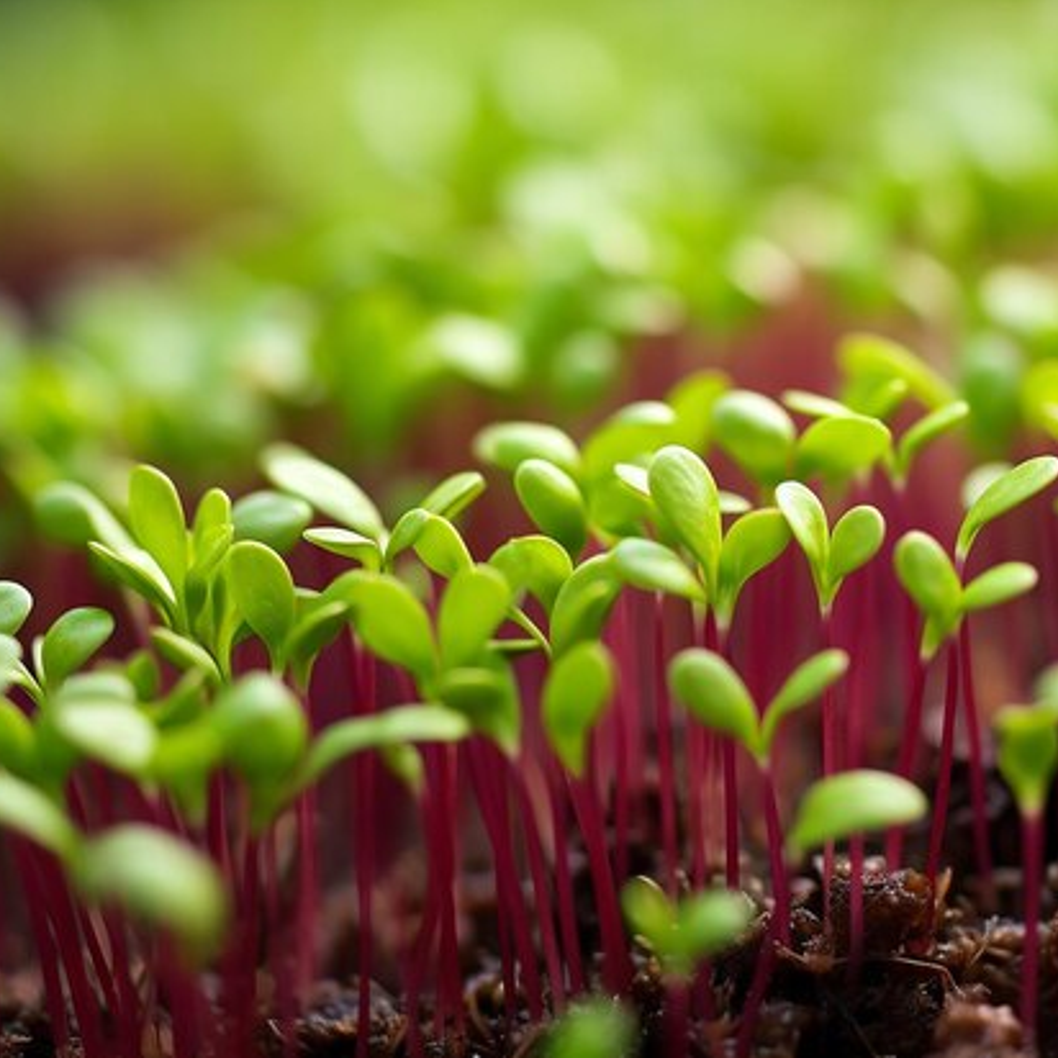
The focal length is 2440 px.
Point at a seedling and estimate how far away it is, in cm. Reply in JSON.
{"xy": [951, 622], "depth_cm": 27.3}
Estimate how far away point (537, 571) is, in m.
0.283
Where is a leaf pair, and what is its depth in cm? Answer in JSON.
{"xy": [111, 861], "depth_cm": 22.9}
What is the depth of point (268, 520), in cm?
29.7
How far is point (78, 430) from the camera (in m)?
0.369
